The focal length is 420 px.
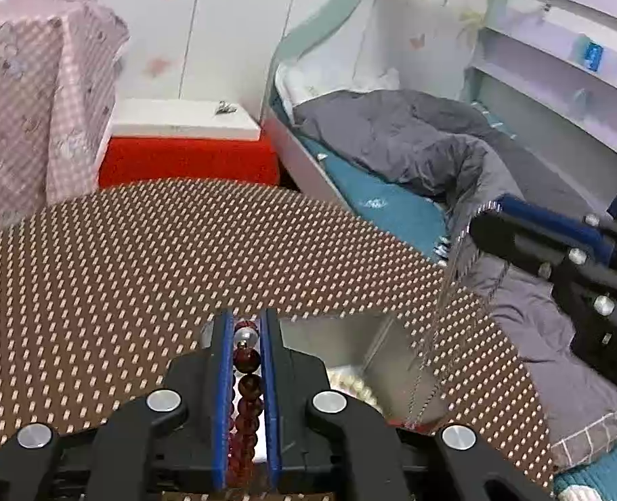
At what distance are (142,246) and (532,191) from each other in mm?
1293

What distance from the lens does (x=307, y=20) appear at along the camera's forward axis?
1558 millimetres

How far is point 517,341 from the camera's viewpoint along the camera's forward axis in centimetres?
73.9

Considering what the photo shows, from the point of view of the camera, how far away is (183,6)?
52.57 inches

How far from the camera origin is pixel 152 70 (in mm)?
1444

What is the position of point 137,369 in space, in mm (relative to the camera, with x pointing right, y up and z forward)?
(-119, -88, 274)

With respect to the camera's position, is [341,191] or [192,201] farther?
[341,191]

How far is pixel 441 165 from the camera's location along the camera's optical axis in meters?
1.210

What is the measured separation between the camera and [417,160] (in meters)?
1.265

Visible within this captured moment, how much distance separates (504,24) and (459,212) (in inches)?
55.27

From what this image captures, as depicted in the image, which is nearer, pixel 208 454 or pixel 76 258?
pixel 208 454

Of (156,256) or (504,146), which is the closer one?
(156,256)

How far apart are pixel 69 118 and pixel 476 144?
103.4cm

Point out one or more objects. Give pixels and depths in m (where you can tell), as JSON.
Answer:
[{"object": "chain", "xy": [437, 334]}, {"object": "round table", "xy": [82, 287], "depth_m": 0.315}, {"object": "red box", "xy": [187, 158], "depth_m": 1.384}, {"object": "dark red bead bracelet", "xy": [246, 402]}]

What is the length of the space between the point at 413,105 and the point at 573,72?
31.78 inches

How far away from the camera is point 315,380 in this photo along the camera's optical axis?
92 mm

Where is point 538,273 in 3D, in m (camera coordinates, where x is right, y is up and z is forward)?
(0.083, -0.009, 0.134)

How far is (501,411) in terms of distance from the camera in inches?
13.12
